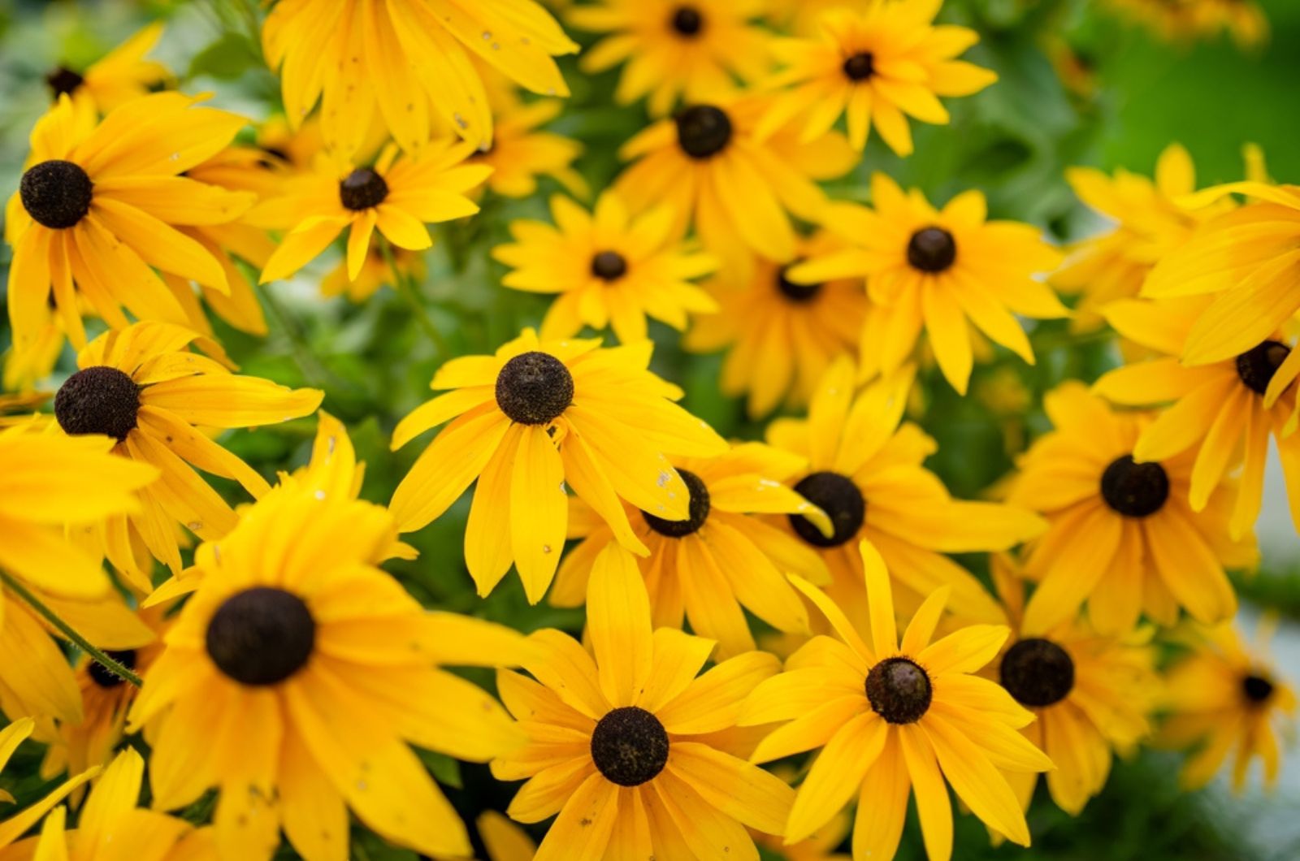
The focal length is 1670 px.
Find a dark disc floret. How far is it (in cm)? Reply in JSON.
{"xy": [262, 635], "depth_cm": 26.9}
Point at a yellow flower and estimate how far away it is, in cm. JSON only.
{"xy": [548, 452], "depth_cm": 34.2}
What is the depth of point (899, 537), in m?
0.386
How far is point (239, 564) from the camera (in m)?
0.279
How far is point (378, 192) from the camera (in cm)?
39.5
